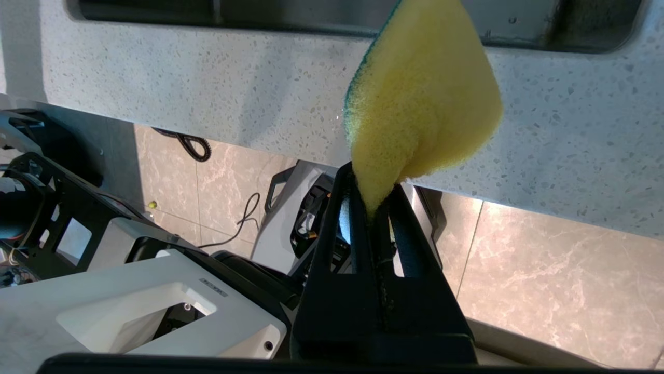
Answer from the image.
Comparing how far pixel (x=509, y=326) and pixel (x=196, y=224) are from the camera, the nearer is pixel (x=509, y=326).
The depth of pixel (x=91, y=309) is 0.281m.
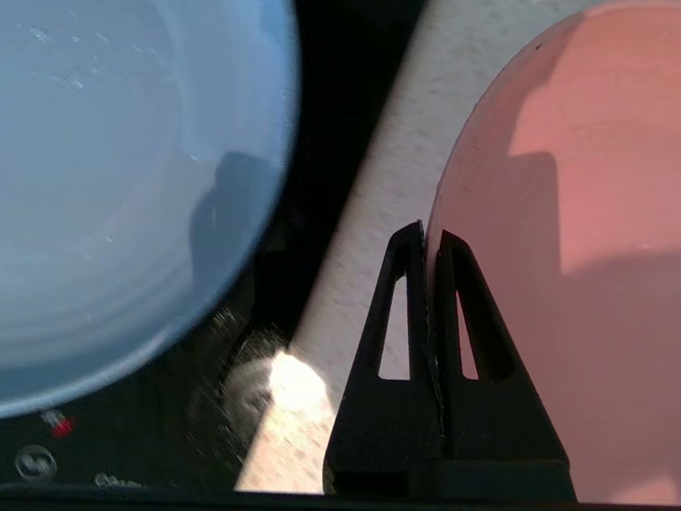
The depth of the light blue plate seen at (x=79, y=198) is 0.155m.
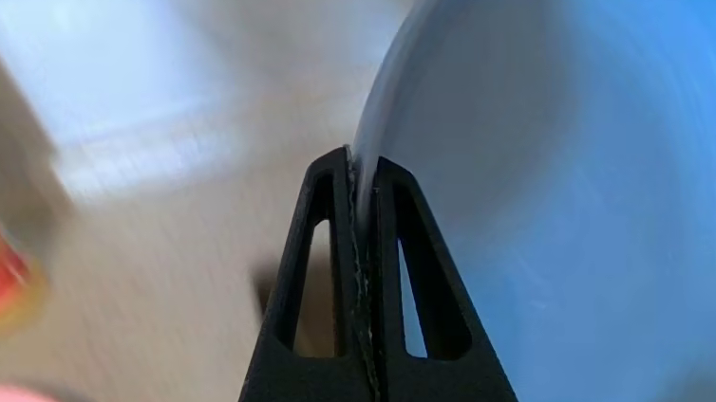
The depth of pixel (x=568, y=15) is 0.182m.
